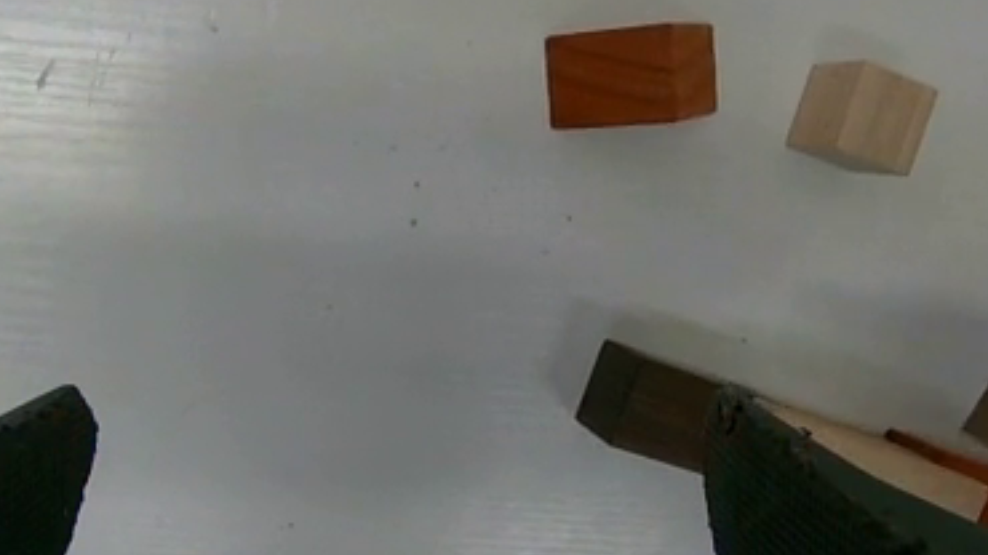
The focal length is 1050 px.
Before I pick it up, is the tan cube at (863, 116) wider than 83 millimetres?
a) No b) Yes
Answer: a
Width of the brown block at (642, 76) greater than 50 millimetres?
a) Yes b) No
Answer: b
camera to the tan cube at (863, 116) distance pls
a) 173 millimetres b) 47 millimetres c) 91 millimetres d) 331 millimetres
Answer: d
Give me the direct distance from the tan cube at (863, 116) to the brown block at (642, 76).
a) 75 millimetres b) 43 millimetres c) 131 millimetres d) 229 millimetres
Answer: a
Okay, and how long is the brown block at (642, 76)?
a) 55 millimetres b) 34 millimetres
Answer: a
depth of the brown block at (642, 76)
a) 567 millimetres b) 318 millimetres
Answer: b
